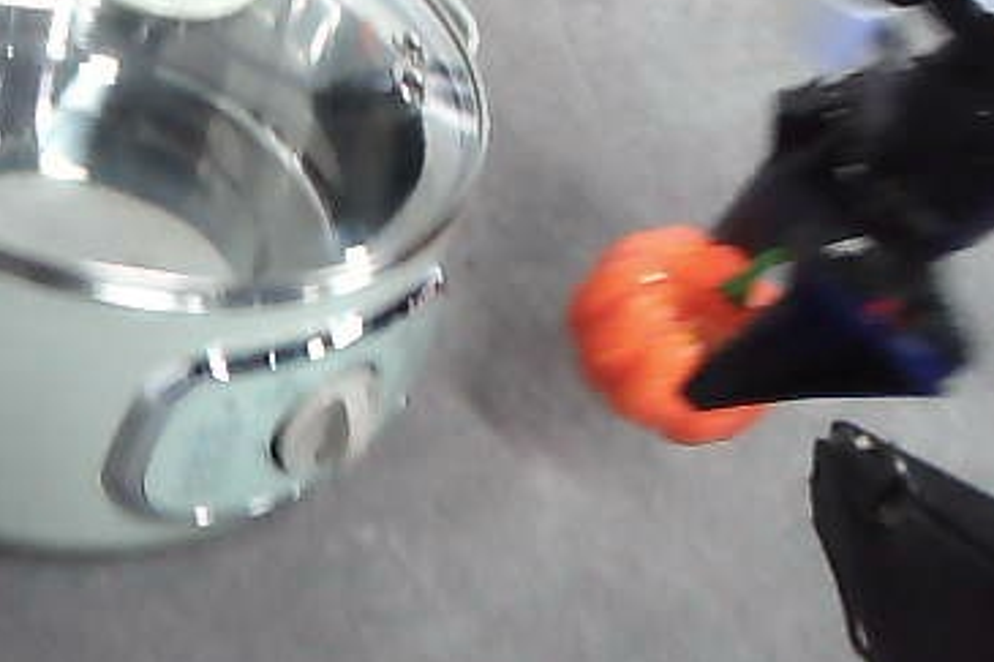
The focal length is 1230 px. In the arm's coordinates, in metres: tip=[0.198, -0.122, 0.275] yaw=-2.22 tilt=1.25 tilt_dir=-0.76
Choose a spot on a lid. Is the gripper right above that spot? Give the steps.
Lid: at (309, 123)
Where the gripper would land: below the picture
Offset right in the picture ≈ 0.022 m
Offset up in the picture ≈ 0.315 m
Picture right, in the arm's axes = (cos(yaw), sin(yaw)) = (cos(-2.22), sin(-2.22)) = (-0.605, -0.797)
Picture up, in the arm's axes = (-sin(yaw), cos(yaw)) = (0.797, -0.605)
Move = offset right × picture right + offset up × picture up = 0.022 × (-0.605, -0.797) + 0.315 × (0.797, -0.605) = (0.238, -0.208) m
Goal = tip + move = (0.198, -0.122) + (0.238, -0.208) = (0.436, -0.330) m
Distance to move = √(0.238² + (-0.208)²) = 0.316 m
Lined up (within 0.02 m)? 0.316 ≥ 0.02, so no
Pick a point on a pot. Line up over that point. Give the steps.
Pot: at (91, 148)
Where the gripper would land: below the picture
Offset right in the picture ≈ -0.058 m
Offset up in the picture ≈ 0.328 m
Picture right, in the arm's axes = (cos(yaw), sin(yaw)) = (cos(-2.22), sin(-2.22)) = (-0.605, -0.797)
Picture up, in the arm's axes = (-sin(yaw), cos(yaw)) = (0.797, -0.605)
Move = offset right × picture right + offset up × picture up = -0.058 × (-0.605, -0.797) + 0.328 × (0.797, -0.605) = (0.297, -0.152) m
Goal = tip + move = (0.198, -0.122) + (0.297, -0.152) = (0.495, -0.274) m
Distance to move = √(0.297² + (-0.152)²) = 0.334 m
Lined up before the move (within 0.02 m)? 0.334 ≥ 0.02, so no
